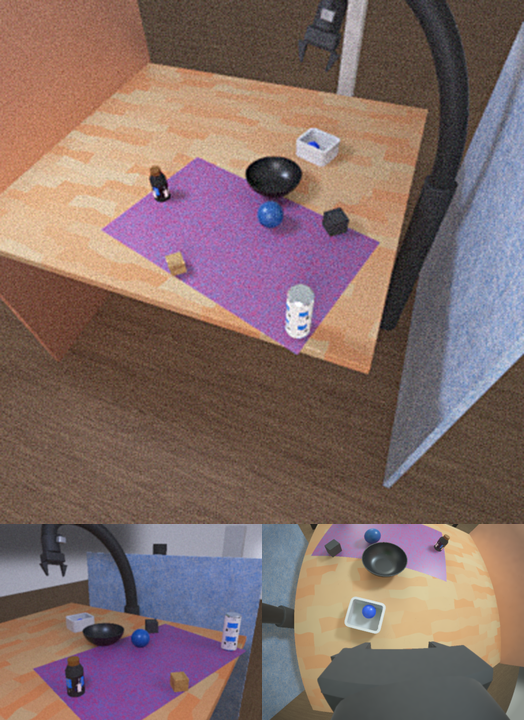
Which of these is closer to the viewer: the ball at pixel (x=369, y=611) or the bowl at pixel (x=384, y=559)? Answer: The ball
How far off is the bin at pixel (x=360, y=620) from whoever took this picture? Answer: 35.4 centimeters
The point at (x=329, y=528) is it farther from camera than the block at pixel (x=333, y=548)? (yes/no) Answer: Yes
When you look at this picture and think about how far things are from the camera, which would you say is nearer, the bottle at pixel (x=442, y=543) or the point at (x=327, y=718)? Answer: The bottle at pixel (x=442, y=543)
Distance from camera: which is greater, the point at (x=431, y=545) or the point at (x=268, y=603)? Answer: The point at (x=431, y=545)
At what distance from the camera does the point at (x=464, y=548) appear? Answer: 50.8 centimeters
